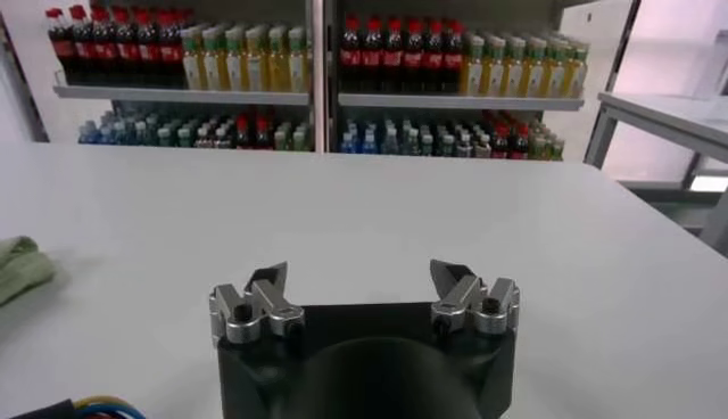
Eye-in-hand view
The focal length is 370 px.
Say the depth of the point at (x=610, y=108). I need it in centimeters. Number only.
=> 113.2
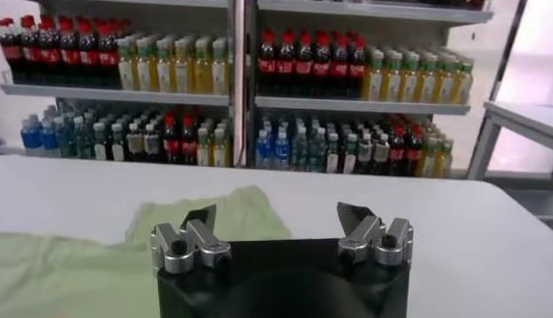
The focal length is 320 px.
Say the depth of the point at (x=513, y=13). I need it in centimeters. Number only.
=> 106.0
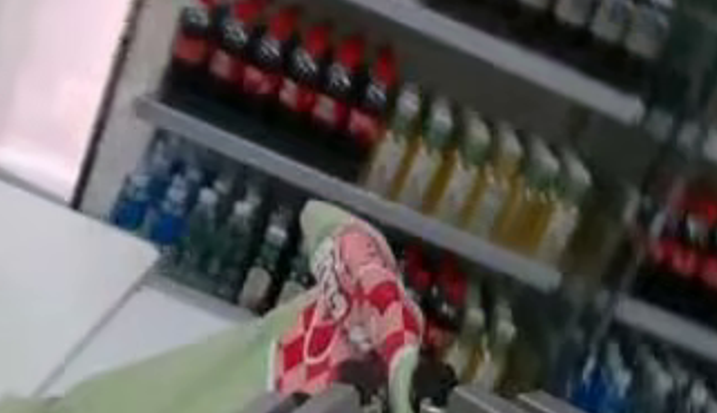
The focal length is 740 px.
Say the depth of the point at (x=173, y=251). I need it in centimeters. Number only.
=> 143.7
